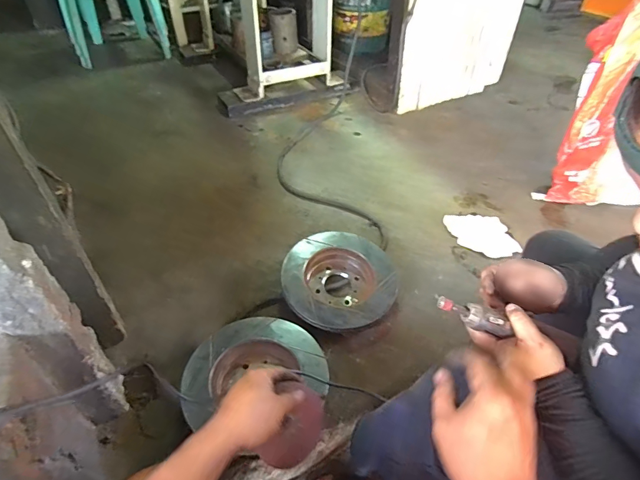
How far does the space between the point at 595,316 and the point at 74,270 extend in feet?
2.43

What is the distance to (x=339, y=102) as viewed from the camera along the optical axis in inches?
60.30

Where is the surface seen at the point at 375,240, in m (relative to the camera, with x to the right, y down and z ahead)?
(0.144, 0.002, 1.010)

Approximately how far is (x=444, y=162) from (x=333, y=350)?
2.759ft

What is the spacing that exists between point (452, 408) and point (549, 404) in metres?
0.14

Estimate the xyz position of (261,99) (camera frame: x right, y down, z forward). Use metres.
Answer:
(-0.228, -0.553, 1.538)

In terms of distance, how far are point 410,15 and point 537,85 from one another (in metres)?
0.80

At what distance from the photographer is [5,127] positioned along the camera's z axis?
17.83 inches

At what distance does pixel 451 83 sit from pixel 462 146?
1.176 feet

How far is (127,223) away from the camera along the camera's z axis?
1.10 m

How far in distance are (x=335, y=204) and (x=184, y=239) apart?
435 millimetres

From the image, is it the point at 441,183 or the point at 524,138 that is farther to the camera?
the point at 524,138

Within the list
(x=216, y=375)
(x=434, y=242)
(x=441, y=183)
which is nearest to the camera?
(x=216, y=375)

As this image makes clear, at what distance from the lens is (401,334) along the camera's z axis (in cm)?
82.5

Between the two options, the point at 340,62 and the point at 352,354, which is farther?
the point at 340,62

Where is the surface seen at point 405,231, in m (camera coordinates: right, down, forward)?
(0.229, -0.023, 1.050)

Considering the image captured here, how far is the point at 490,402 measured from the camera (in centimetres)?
35.3

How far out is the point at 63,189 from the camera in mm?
712

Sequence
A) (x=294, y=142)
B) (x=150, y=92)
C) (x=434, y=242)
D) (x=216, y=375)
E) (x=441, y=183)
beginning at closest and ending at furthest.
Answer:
(x=216, y=375) < (x=434, y=242) < (x=441, y=183) < (x=294, y=142) < (x=150, y=92)

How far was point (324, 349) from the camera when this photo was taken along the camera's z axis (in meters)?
0.77

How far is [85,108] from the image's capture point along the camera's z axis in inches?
62.30

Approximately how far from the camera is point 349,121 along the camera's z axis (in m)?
1.51

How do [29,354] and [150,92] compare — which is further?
[150,92]
